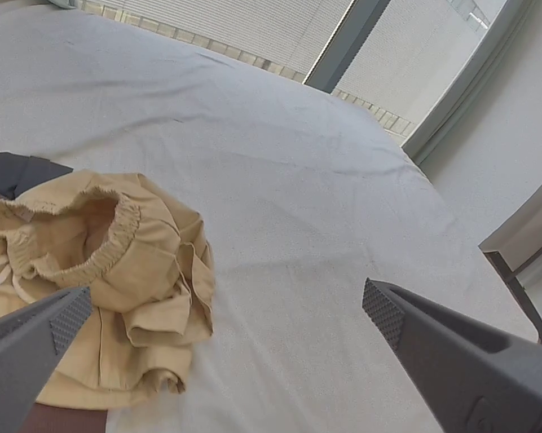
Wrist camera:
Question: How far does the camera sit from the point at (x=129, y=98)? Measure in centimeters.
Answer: 57.7

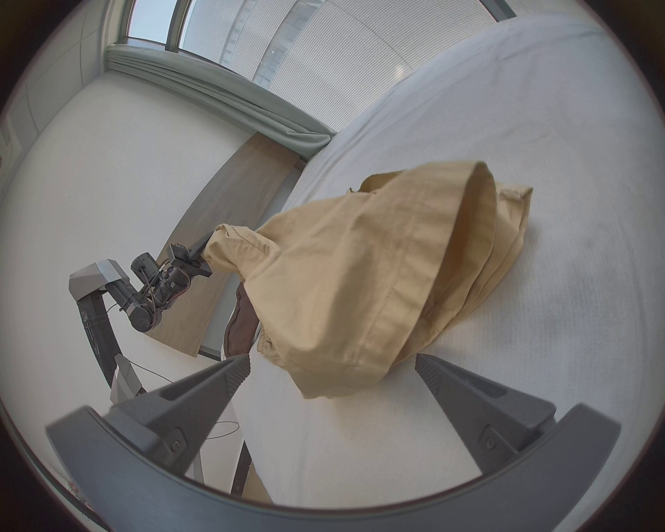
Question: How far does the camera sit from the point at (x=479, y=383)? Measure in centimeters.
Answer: 4.9

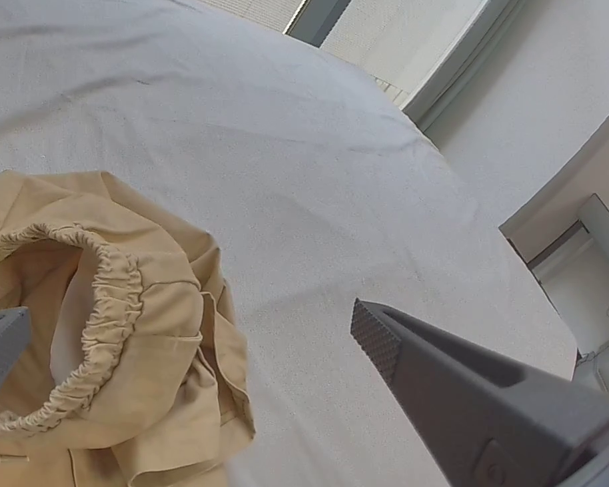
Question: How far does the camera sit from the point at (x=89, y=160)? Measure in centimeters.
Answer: 31.1

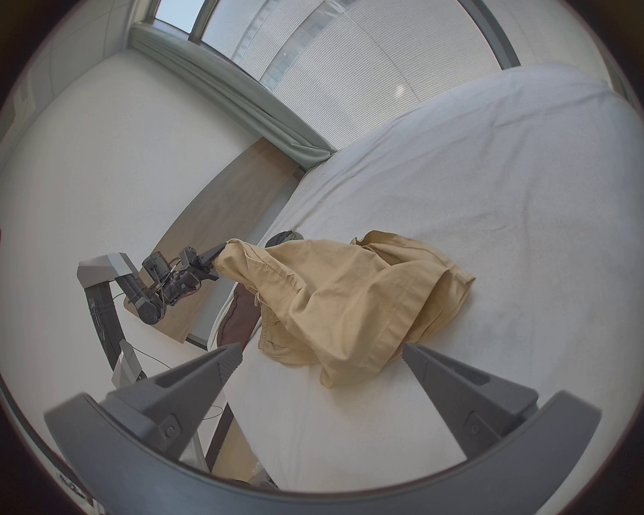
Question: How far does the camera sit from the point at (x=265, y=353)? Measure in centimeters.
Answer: 36.5

